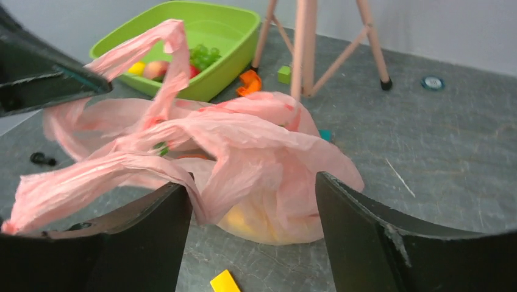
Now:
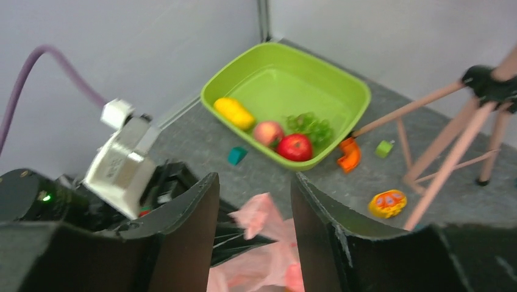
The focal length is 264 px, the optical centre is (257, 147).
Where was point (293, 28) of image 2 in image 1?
out of view
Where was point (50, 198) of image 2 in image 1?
moved
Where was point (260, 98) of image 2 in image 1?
[164, 56]
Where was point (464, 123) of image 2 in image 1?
out of view
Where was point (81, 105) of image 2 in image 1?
out of view
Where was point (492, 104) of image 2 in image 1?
out of view
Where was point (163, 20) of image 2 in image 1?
out of view
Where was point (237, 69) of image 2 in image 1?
[136, 29]
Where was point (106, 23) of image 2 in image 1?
out of view
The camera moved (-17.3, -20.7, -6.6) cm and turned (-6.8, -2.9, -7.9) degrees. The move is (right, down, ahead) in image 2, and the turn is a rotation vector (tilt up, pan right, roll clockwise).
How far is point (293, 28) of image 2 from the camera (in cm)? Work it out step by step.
In image 1: out of view, so can't triangulate
Estimated depth ≈ 80.7 cm
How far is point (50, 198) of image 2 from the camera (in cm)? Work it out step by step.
In image 1: it moved, so can't triangulate
Estimated depth ≈ 19.8 cm
